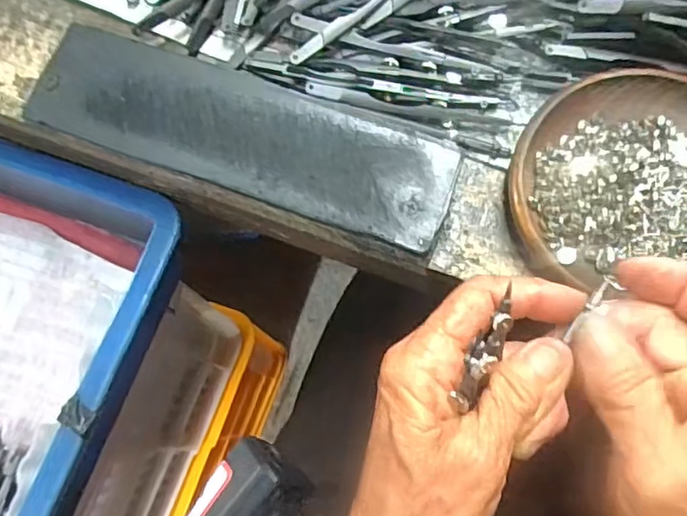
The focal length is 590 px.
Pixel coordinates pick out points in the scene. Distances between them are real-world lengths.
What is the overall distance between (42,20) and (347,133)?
0.184 metres

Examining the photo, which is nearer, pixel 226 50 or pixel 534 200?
pixel 534 200

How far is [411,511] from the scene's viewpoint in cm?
18.3

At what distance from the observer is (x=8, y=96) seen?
1.007ft

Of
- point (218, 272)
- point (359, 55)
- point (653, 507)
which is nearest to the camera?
point (653, 507)

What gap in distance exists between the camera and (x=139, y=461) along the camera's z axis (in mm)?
479

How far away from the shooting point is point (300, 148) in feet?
0.925

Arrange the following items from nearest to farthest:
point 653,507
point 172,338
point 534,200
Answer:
1. point 653,507
2. point 534,200
3. point 172,338

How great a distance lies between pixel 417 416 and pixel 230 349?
1.520ft

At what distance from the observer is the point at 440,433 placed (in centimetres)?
19.2

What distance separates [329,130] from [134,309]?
0.141m

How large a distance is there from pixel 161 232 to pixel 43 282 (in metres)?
0.121

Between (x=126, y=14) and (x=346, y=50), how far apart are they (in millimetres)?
123

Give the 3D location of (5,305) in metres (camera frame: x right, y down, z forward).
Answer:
(-0.223, 0.031, 0.388)

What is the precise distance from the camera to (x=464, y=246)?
0.279 m

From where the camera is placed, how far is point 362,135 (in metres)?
0.281

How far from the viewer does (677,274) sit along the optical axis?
210 millimetres

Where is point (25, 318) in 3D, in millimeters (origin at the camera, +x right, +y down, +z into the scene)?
(-209, 40, 386)

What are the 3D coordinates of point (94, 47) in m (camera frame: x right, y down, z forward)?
(-0.128, -0.108, 0.302)

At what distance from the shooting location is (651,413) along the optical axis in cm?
18.5

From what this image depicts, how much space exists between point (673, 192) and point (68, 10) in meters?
0.321

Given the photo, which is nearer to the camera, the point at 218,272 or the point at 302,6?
the point at 302,6
